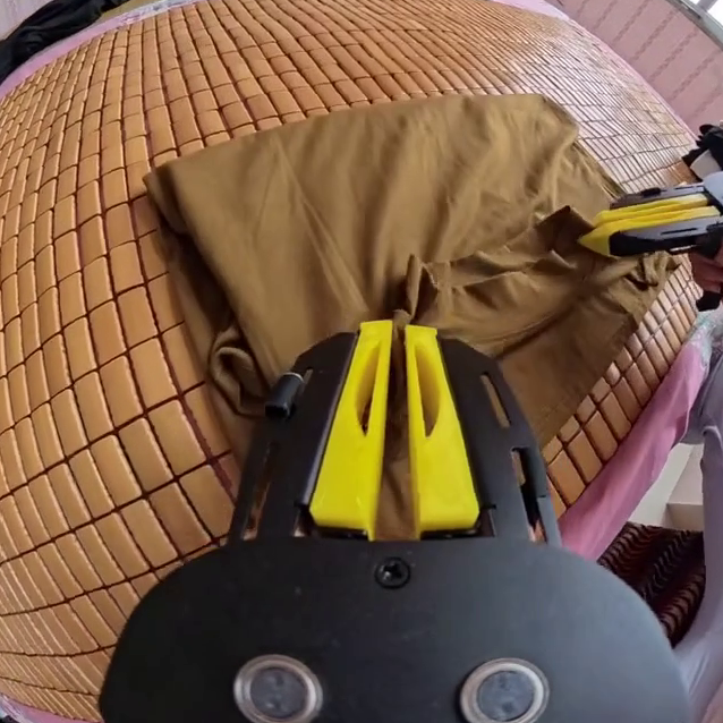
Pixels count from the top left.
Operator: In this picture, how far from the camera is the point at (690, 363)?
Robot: 24.4 cm
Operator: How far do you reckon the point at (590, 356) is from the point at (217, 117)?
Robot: 40.8 cm
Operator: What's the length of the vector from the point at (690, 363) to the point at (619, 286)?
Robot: 15.1 cm
